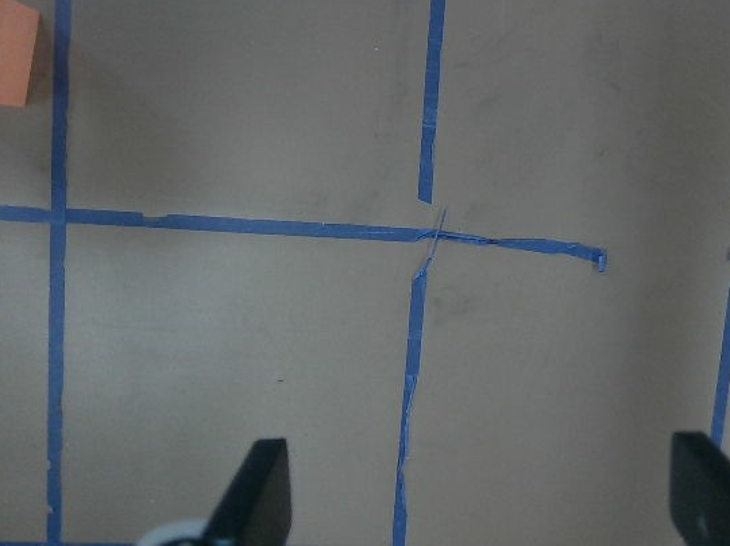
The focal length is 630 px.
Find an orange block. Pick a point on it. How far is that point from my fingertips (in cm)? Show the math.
Where the fingertips would meet: at (475, 450), depth ≈ 16.0 cm
Orange block: at (16, 20), depth ≈ 38.1 cm
Forward = object depth - fingertip depth = 38.1 - 16.0 = 22.1 cm
Right of the fingertips ≈ -26.4 cm
Down from the fingertips ≈ -18.3 cm
Distance = √(forward² + right² + down²) = √(22.1² + (-26.4)² + (-18.3)²) = 39.0 cm
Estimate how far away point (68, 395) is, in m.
0.431
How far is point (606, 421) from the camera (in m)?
0.470
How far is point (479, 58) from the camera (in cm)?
43.0
